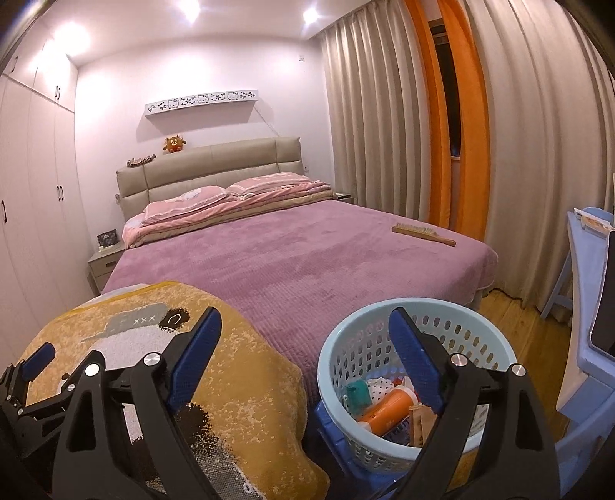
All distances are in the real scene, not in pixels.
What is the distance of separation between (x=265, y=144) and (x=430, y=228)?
71.35 inches

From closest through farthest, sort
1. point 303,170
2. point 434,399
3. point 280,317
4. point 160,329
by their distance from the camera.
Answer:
point 434,399 < point 160,329 < point 280,317 < point 303,170

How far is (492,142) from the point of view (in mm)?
1104

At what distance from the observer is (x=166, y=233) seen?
4.625ft

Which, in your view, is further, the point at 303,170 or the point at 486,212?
the point at 303,170

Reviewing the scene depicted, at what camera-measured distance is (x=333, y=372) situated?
0.886ft

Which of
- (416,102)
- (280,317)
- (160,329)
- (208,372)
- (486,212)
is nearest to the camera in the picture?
(208,372)

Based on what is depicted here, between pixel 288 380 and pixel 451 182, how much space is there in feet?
5.971

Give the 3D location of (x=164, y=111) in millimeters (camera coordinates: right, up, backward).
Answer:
(-1370, 1328, -1673)

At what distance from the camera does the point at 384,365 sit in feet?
1.275

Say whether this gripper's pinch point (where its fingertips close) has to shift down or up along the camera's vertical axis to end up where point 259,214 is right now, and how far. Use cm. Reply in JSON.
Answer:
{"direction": "up", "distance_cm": 29.8}

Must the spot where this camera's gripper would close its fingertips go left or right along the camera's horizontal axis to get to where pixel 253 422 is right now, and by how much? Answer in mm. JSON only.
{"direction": "left", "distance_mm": 51}

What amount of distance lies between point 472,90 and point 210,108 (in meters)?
2.348

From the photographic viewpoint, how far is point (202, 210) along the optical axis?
1.566 meters

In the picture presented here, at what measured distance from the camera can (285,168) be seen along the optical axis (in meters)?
2.371

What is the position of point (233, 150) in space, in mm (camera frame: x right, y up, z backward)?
(-721, 970, -2080)

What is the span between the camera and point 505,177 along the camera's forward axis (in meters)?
1.088

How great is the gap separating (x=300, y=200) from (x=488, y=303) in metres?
1.635

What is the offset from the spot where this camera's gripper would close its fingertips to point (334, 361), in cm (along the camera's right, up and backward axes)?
(3.5, -10.9, -15.6)

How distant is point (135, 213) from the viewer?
1.715m

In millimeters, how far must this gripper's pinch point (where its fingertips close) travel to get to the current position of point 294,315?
511

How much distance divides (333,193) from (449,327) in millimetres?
1844

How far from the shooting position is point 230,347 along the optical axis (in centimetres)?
26.5

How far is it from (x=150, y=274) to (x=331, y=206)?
1.306 m

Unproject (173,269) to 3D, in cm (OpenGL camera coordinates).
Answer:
(-60.6, -8.9, -95.4)

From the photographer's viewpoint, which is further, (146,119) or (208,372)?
(146,119)
